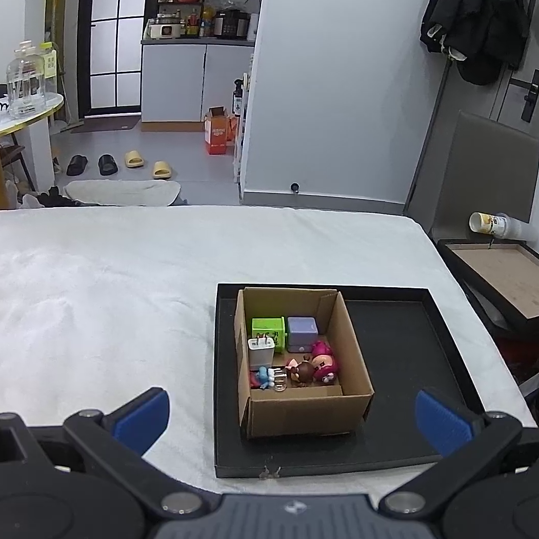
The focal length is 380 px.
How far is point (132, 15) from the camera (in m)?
2.270
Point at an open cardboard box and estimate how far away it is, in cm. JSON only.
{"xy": [358, 363], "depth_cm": 48.2}
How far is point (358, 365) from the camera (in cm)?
48.1
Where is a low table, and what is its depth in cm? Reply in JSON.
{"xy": [499, 276], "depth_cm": 90.0}
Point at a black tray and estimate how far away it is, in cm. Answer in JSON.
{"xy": [401, 347], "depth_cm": 62.9}
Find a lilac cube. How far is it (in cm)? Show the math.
Pixel: (302, 331)
Opposite edges: (302, 316), (302, 353)
Apparent size = 353 - 316 = 37 px
Physical size ≈ 5.4 cm
Distance = focal length * physical size / apparent size = 380 * 5.4 / 37 = 55.5 cm
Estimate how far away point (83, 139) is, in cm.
235.5
